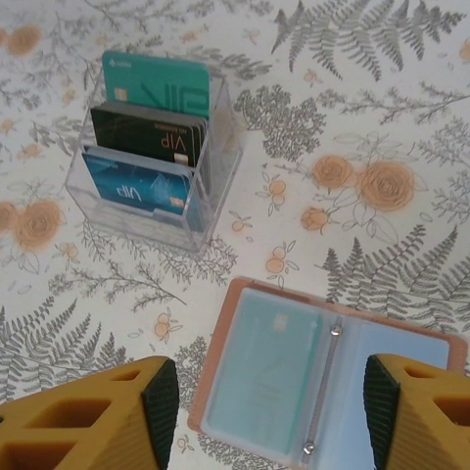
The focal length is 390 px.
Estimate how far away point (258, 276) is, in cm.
28.0
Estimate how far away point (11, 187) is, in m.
0.352
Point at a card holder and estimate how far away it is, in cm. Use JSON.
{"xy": [280, 389], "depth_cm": 24.4}
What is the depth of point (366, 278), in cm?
26.4
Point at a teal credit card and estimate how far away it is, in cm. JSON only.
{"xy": [166, 83], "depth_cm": 27.0}
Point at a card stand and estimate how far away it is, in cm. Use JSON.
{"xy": [186, 230], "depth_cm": 26.1}
